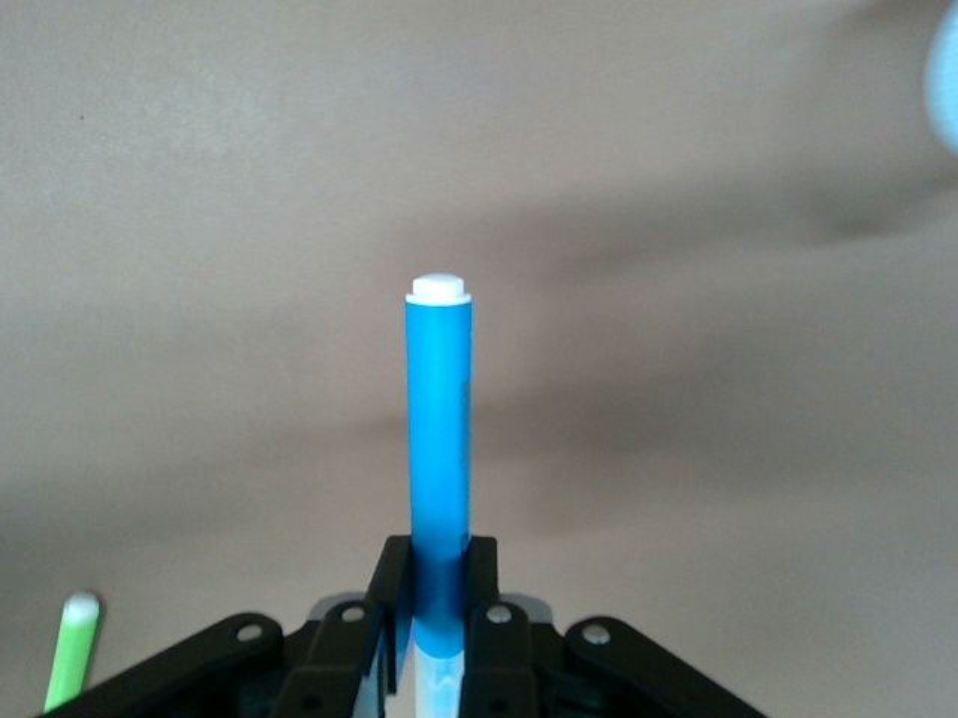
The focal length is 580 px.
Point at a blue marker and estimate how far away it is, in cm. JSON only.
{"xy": [437, 305], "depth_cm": 12.6}
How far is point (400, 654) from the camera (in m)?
0.136
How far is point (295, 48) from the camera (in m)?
0.221
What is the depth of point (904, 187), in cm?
24.2
